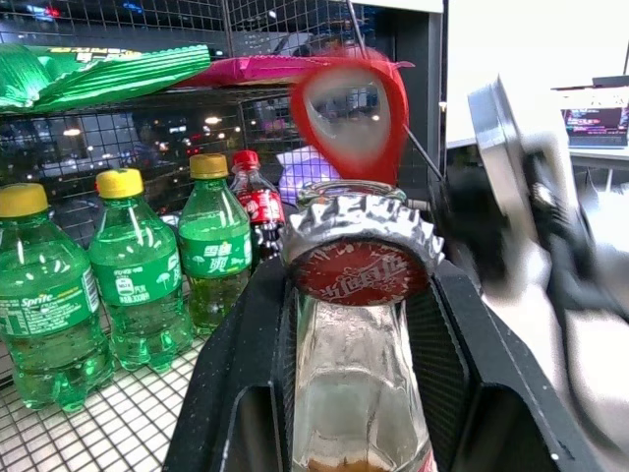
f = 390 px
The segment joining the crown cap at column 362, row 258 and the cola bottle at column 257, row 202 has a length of 34.8 cm.
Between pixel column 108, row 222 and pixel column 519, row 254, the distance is 26.5 cm.
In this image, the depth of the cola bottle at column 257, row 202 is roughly 41.1 cm.
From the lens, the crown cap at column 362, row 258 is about 7.3 cm away.
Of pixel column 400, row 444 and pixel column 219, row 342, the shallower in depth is pixel column 219, row 342.
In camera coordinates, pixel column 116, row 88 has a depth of 15.8 cm.
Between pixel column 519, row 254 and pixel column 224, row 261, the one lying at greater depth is pixel column 224, row 261.
